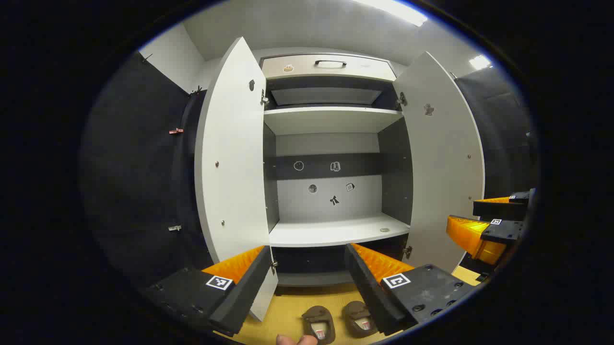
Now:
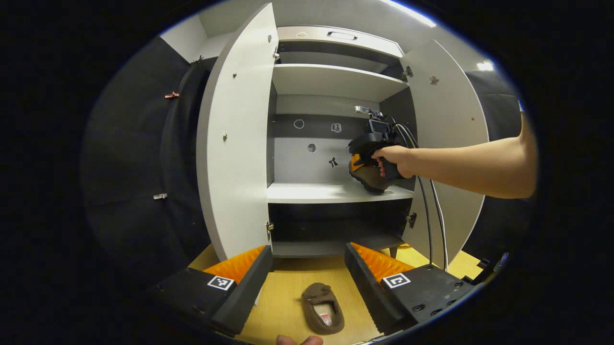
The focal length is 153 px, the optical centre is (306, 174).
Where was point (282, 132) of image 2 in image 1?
[283, 175]
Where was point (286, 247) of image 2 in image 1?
[290, 277]
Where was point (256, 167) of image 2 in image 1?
[256, 224]
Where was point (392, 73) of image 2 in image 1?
[385, 101]
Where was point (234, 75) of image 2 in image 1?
[216, 166]
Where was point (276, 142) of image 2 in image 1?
[278, 184]
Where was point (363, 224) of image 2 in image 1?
hidden
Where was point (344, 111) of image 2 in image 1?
[342, 148]
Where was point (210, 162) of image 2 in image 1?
[215, 247]
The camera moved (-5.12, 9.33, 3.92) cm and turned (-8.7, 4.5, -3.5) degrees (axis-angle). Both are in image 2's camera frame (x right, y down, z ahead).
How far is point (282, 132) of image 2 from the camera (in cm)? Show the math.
Same point in image 1: (283, 175)
Lens distortion: too large to triangulate
Depth by eye ≈ 64.1 cm
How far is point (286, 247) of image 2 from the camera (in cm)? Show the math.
Same point in image 1: (290, 277)
Lens distortion: too large to triangulate
Depth by eye ≈ 44.1 cm
